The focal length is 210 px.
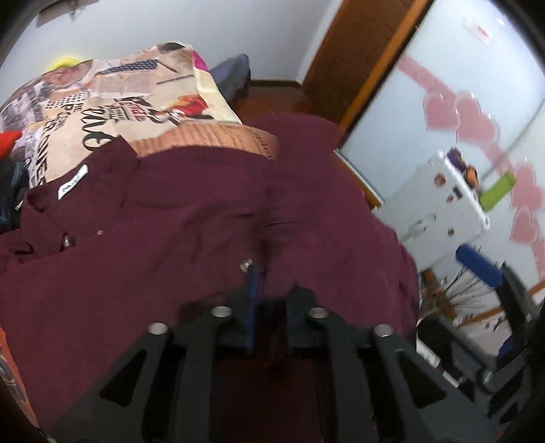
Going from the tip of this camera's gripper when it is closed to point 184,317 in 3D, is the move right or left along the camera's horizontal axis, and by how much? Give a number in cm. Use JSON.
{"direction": "left", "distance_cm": 5.9}

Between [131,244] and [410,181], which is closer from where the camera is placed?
[131,244]

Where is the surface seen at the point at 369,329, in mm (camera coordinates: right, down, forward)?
(38, 42, 67)

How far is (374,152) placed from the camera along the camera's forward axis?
3.510 ft

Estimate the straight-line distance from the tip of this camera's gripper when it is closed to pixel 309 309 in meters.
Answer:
0.052

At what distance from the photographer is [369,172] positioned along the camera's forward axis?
115.4 centimetres

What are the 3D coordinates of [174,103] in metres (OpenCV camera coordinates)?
(-0.246, -0.296, 0.430)

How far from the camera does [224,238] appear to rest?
0.171 meters

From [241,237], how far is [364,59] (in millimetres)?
1946

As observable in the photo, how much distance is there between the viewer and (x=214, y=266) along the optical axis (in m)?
0.152

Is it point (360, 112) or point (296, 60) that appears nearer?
point (360, 112)

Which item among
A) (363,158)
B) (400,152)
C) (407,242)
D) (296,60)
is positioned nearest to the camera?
(407,242)

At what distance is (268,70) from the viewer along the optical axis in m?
1.573

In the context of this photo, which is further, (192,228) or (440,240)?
(440,240)

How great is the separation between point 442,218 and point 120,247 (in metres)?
0.895

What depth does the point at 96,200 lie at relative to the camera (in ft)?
0.569

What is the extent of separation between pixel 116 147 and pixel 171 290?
0.190m

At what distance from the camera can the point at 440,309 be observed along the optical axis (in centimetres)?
81.2

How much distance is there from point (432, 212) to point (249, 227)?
776mm

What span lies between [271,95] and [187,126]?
66.33 inches

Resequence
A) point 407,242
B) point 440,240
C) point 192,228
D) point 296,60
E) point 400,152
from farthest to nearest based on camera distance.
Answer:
point 296,60 > point 400,152 > point 407,242 > point 440,240 > point 192,228

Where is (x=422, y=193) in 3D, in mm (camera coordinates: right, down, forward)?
(581, -105, 650)

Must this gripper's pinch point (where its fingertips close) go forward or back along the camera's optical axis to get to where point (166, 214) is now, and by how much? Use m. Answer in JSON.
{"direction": "forward", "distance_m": 0.045}

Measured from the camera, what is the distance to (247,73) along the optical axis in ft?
3.894

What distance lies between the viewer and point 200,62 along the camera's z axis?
0.549m

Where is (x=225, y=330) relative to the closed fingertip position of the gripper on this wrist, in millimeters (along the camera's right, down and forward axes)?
(-17, 7, -60)

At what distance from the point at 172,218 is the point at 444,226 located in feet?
2.809
